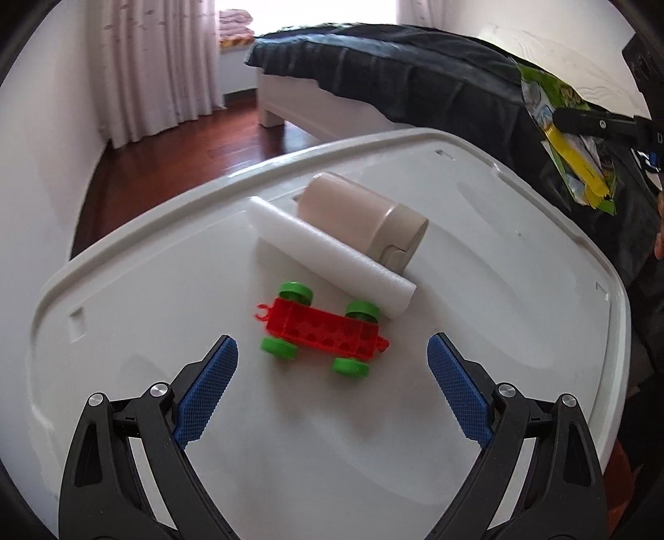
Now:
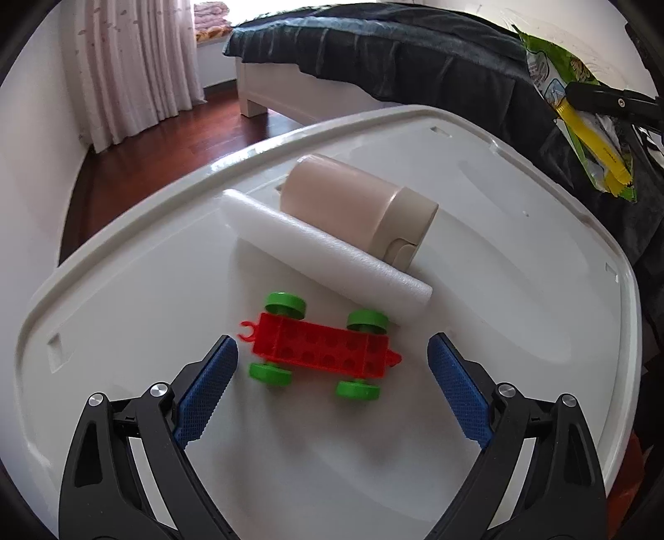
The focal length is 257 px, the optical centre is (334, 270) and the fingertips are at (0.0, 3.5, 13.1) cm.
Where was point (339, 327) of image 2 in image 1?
[339, 314]
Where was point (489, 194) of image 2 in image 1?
[484, 213]
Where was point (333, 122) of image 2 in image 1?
[346, 142]
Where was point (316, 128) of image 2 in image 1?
[330, 147]
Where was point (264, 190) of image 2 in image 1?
[282, 199]
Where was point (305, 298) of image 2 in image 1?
[312, 288]
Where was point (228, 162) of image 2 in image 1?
[250, 172]
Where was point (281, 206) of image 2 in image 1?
[298, 213]
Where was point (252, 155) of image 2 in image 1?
[272, 167]
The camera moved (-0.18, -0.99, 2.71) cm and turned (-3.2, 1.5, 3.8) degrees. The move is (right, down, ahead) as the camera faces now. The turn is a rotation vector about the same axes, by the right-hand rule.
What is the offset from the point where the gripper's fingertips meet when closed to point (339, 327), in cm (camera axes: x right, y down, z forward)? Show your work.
In image 1: (339, 314)
Lens distortion: small
Corrected for the turn = (339, 314) rotated by (3.2, -1.5, -3.8) degrees = (335, 299)
Shift in y = 299 - 327 = -28 px
Pixels from centre = 299 - 270 = 29 px
Depth = (focal length * move down - pixels from centre * move ahead) / shift = (257 * (-0.99) - 29 * 2.71) / (-28) = (-254.43 - 78.59) / (-28) = -333.02 / (-28) = 11.9 cm
Right of the camera = (x - centre x) * depth / focal length = (339 - 334) * 11.9 / 257 = 0.2 cm
Down from the camera = (y - centre y) * depth / focal length = (327 - 270) * 11.9 / 257 = 2.6 cm
Offset = (right, down, depth) - fingertips = (0.2, 2.6, 11.9) - (0.0, 3.5, 13.1) = (0.2, -0.9, -1.2) cm
Between the fingers? maybe
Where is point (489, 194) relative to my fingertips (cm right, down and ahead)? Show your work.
In image 1: (484, 213)
Lens distortion: too large to triangulate
Estimated depth ≈ 21.2 cm
Right of the camera ≈ 15.4 cm
Down from the camera ≈ -7.5 cm
Offset = (right, down, depth) - fingertips = (15.4, -7.5, 21.2) - (0.0, 3.5, 13.1) = (15.4, -11.0, 8.1) cm
Between the fingers? no
